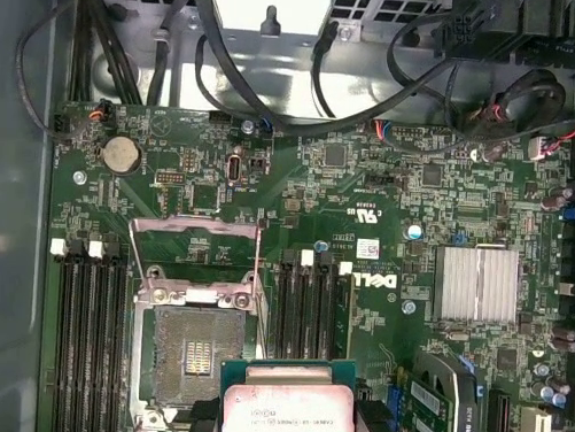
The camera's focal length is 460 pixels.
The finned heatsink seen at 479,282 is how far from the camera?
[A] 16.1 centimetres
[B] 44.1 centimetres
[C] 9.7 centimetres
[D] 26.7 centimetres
[D] 26.7 centimetres
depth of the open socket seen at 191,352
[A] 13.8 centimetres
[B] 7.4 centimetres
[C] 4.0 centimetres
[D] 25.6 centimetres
[D] 25.6 centimetres
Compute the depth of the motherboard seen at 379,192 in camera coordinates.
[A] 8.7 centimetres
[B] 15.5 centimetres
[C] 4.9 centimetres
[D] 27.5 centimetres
[D] 27.5 centimetres
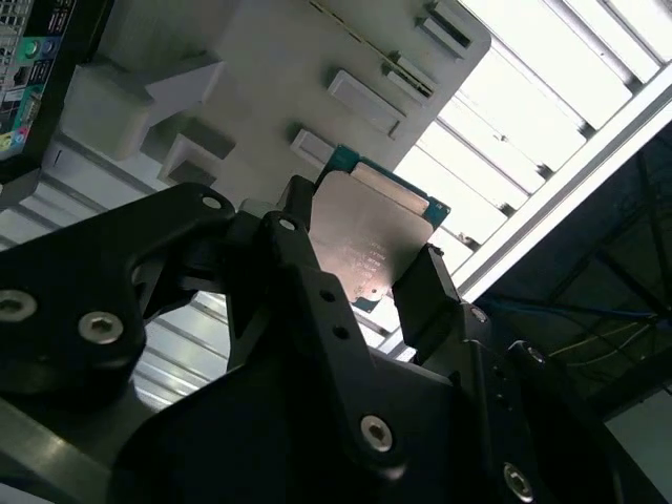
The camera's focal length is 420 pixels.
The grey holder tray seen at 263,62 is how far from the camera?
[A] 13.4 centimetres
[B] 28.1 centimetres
[B] 28.1 centimetres
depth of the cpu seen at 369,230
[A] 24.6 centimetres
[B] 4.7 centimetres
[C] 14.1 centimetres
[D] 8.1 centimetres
[C] 14.1 centimetres
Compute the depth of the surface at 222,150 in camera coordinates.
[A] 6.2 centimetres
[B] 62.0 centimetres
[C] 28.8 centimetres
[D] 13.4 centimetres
[C] 28.8 centimetres
